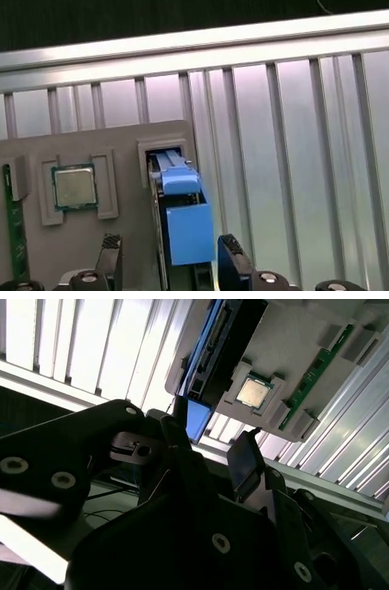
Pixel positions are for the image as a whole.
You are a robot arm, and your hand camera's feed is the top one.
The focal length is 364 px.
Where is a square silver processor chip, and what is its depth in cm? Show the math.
Pixel: (75, 188)
Opposite edges: (72, 165), (76, 210)
Size in pixels = √((76 - 72)² + (210 - 165)²) = 45 px
True size ≈ 3.8 cm
Depth = focal length × true size / size in pixels = 364 × 3.8 / 45 = 30.7 cm
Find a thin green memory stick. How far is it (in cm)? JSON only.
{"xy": [17, 233], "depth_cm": 29.9}
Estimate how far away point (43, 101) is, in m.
0.325
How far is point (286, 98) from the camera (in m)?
0.327
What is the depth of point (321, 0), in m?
1.140
